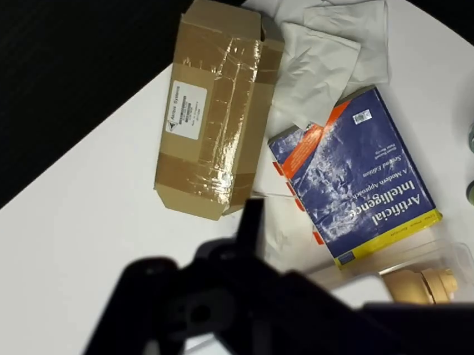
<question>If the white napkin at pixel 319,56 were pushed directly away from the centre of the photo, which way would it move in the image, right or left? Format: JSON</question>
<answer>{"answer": "right"}</answer>
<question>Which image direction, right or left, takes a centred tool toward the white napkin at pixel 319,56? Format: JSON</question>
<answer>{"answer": "right"}</answer>
